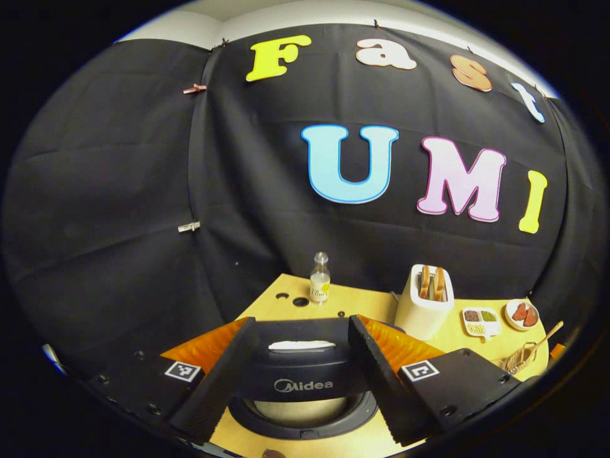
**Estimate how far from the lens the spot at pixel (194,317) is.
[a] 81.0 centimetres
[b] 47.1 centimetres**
a

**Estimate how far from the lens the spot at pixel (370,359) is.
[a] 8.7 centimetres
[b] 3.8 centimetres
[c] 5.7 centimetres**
a

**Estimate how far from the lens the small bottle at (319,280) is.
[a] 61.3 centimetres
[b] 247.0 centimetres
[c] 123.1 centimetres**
a

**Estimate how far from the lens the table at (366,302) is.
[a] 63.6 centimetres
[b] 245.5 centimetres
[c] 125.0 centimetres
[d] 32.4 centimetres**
a

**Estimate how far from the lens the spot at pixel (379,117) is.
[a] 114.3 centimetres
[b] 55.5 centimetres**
b

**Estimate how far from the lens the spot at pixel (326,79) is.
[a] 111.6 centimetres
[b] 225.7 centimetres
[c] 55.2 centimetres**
c

